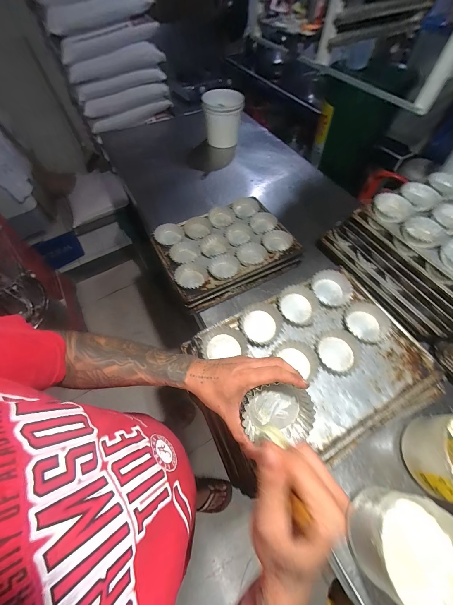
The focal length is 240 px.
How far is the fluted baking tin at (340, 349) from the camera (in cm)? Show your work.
Edges: (339, 329), (339, 375)
Real span ≈ 10.3 cm
Span in pixels = 375 − 329 = 46 px
Depth = focal length × real span / span in pixels = 240 × 10.3 / 46 = 53.7 cm
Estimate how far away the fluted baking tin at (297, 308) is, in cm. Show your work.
Edges: (297, 284), (297, 326)
Real span ≈ 10.2 cm
Span in pixels = 326 − 284 = 42 px
Depth = focal length × real span / span in pixels = 240 × 10.2 / 42 = 58.3 cm
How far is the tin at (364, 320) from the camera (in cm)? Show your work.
Edges: (343, 322), (390, 322)
Real span ≈ 11.2 cm
Span in pixels = 390 − 343 = 47 px
Depth = focal length × real span / span in pixels = 240 × 11.2 / 47 = 57.2 cm
